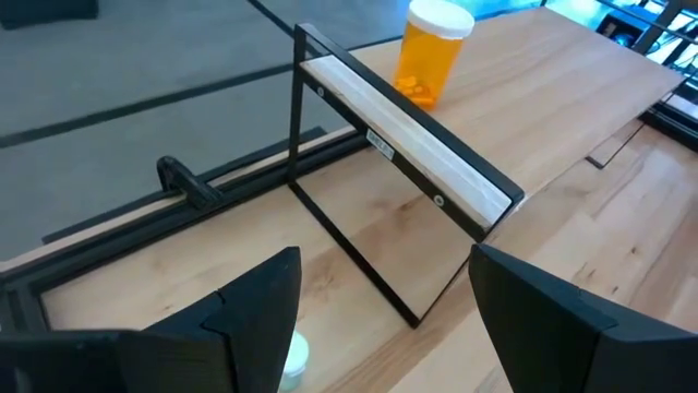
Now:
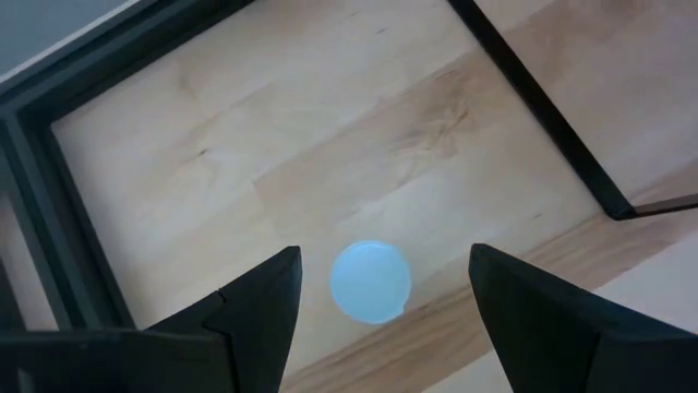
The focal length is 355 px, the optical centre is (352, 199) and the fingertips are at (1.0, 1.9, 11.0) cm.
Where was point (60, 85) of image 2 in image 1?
[66, 267]
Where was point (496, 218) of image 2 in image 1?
[355, 335]
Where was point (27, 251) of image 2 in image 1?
out of view
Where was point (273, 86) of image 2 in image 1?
[220, 266]
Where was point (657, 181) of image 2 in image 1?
[434, 301]
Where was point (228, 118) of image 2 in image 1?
[188, 285]
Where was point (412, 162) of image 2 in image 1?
[305, 306]
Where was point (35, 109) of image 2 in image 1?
[41, 283]
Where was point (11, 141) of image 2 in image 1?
[17, 304]
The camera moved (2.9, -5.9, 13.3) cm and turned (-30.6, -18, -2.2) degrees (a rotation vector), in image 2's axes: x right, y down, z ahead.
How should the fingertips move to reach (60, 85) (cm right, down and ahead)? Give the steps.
Match in image 1: (66, 267)
Lens distortion: small
With the camera's turn undone = (66, 267) rotated by (30.6, 18, 2.2) degrees = (211, 67)
Disparity in x = 211 - 60 = 151 px
Pixels from centre = 211 - 352 = -141 px
Depth = (focal length · move right - pixels from centre · move ahead) / disparity = (355 · 2.9 - (-141) · 13.3) / 151 = (1029.5 - (-1875.3)) / 151 = 2904.8 / 151 = 19.2 cm
Right of the camera ≈ -16.0 cm
Down from the camera ≈ -6.3 cm
From the fingertips = (right, down, depth) - fingertips = (-16.0, -6.3, 19.2) - (1.0, 1.9, 11.0) = (-17.0, -8.2, 8.2) cm
If I closed now, would that point be between the fingertips? no
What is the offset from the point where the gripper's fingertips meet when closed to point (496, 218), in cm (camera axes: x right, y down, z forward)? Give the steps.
Match in image 1: (355, 335)
Lens distortion: small
With the camera's turn undone = (355, 335) rotated by (30.6, 18, 2.2) degrees = (468, 141)
Disparity in y = 141 - 218 = -77 px
Pixels from centre = 141 - 199 = -58 px
Depth = (focal length · move down - pixels from centre · move ahead) / disparity = (355 · (-5.9) - (-58) · 13.3) / (-77) = (-2094.5 - (-771.4)) / (-77) = -1323.1 / (-77) = 17.2 cm
Right of the camera = (x - centre x) · depth / focal length = (496 - 352) · 17.2 / 355 = 7.0 cm
Down from the camera = (y - centre y) · depth / focal length = (218 - 199) · 17.2 / 355 = 0.9 cm
From the fingertips = (right, down, depth) - fingertips = (7.0, 0.9, 17.2) - (1.0, 1.9, 11.0) = (6.0, -1.0, 6.2) cm
If I closed now, would that point be between the fingertips? no
